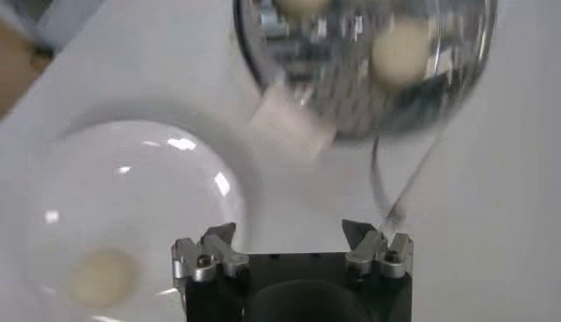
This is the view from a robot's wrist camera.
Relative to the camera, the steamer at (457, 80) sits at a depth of 33.9 cm.
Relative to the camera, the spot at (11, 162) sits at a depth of 39.1 cm.
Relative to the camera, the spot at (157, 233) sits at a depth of 44.6 cm.
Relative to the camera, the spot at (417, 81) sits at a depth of 36.3 cm.
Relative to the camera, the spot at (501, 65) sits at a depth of 60.9 cm.
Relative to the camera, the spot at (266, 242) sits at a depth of 50.0 cm.
